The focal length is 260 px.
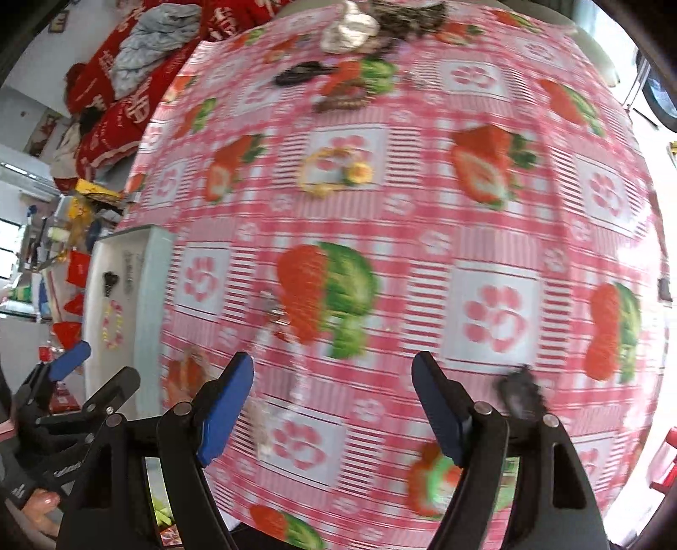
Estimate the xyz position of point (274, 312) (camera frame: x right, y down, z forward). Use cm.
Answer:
(-4.4, 1.9, 19.7)

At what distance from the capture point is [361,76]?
21.2cm

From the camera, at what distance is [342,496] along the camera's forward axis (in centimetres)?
16.1

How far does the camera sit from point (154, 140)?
1.094 ft

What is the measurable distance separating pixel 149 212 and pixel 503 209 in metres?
0.408

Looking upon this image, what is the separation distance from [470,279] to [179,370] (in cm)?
27.7

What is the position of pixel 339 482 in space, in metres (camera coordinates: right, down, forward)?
(0.006, 0.152, 0.164)

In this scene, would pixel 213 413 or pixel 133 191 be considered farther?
pixel 133 191

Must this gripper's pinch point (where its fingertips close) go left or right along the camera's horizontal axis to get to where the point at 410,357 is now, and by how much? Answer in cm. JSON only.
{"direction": "right", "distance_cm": 5.1}

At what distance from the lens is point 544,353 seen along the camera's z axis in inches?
5.19

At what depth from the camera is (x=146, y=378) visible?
0.214m

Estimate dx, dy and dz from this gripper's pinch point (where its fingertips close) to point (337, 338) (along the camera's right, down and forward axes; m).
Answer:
(0.003, -0.001, 0.052)

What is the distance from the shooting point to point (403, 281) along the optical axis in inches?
6.80

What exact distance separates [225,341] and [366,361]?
12.4cm

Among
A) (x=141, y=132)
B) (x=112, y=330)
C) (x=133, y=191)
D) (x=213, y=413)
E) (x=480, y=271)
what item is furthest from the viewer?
(x=141, y=132)

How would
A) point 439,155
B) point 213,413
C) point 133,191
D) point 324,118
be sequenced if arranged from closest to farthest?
point 213,413, point 439,155, point 324,118, point 133,191

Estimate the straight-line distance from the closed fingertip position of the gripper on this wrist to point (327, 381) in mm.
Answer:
58

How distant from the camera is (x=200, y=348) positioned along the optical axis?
0.723 ft

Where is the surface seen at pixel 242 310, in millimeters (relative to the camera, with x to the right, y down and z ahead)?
(-75, 18, 210)

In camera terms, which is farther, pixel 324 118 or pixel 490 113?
pixel 324 118

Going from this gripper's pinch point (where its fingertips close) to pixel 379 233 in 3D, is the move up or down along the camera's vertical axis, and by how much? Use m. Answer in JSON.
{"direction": "up", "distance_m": 0.076}

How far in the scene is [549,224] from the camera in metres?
0.140

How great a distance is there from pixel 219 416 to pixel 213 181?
25.4 centimetres

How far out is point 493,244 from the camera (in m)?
0.155

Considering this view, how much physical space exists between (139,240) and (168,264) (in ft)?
0.264

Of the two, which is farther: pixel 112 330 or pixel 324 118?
pixel 112 330

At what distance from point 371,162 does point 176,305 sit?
0.769 ft
